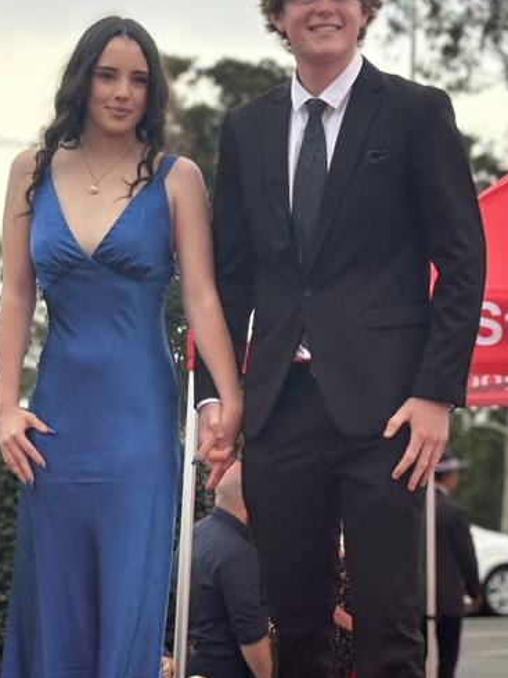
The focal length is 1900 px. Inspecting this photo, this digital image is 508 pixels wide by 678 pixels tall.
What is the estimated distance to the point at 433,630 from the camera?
10.7 meters

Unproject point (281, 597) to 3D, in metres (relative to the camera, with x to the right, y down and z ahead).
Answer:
(0.06, 0.58, 4.27)

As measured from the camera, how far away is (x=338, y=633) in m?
6.04

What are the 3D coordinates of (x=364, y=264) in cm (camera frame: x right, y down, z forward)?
(24, -16, 418)

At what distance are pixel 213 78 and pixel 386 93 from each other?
38806 millimetres

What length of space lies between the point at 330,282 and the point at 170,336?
1010 millimetres

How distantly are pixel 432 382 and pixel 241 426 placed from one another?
1.63 ft

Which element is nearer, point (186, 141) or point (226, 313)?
point (226, 313)

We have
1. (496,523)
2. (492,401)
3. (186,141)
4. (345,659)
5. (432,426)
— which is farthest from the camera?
(496,523)

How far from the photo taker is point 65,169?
438cm

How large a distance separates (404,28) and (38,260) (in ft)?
114

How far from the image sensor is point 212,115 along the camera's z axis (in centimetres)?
4186

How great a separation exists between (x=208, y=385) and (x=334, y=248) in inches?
18.7

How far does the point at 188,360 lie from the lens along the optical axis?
19.1ft

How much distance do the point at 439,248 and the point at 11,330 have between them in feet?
3.31

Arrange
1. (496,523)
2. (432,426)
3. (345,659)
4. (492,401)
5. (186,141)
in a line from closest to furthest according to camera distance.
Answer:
(432,426)
(345,659)
(492,401)
(186,141)
(496,523)

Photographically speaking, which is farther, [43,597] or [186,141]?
[186,141]

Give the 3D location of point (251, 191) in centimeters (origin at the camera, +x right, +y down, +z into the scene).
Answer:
(-1, -33, 434)

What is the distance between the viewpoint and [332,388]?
4.11 m

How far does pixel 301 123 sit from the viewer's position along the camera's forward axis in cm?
437

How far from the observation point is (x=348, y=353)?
413 centimetres

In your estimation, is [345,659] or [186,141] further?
[186,141]

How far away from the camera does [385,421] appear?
4113mm
